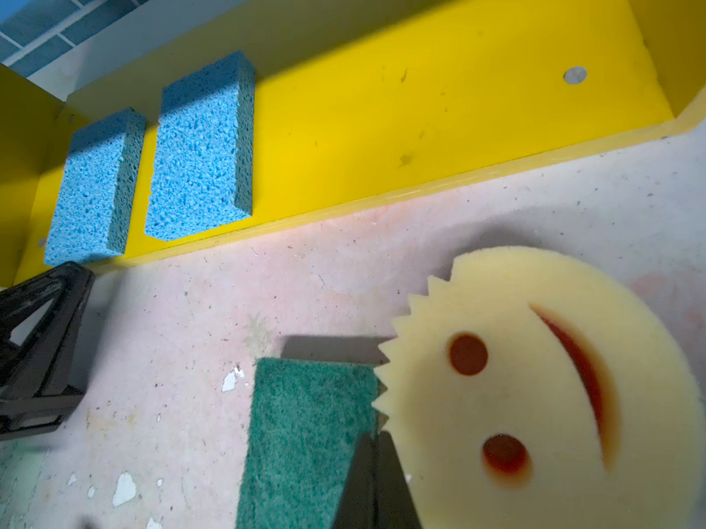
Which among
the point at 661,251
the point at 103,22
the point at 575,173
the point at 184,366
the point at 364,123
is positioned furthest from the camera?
the point at 103,22

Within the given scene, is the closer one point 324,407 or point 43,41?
point 324,407

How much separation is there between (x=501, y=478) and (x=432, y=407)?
1.17 inches

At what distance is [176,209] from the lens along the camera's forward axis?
208mm

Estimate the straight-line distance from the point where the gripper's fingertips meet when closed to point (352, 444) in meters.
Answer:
0.047

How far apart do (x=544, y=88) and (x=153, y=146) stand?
0.288 m

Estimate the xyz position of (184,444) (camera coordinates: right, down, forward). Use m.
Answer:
(-0.106, 0.107, 0.192)

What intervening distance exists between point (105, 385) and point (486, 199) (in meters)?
0.293

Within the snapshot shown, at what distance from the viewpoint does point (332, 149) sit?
0.191 metres

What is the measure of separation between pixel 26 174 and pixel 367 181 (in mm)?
355

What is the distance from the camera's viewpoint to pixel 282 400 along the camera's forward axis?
153 millimetres

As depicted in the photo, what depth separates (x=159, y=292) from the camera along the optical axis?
0.771 feet

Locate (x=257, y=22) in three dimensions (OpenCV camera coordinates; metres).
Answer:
(-0.075, -0.182, 0.252)

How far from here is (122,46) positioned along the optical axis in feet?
1.163

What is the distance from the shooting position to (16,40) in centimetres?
44.3

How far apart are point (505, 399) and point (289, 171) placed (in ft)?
0.559

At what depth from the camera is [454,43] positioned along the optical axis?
176 mm

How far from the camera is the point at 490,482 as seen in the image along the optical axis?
0.312ft

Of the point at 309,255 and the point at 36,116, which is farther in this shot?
the point at 36,116

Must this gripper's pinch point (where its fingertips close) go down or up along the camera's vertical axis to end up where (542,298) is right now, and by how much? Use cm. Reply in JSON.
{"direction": "up", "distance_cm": 4.3}

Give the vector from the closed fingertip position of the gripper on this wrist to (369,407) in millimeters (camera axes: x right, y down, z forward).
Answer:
(3, 8, 42)

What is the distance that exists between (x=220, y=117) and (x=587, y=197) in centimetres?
22.6

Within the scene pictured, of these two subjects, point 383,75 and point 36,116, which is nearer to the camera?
point 383,75

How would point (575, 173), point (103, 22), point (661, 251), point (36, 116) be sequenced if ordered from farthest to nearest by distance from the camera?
point (103, 22), point (36, 116), point (575, 173), point (661, 251)

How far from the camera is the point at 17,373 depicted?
175mm

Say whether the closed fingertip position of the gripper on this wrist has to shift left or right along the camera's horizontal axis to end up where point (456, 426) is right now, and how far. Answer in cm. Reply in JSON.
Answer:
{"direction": "right", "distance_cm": 3.2}

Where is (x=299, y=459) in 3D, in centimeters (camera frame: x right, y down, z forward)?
(-2.5, 8.7, 14.1)
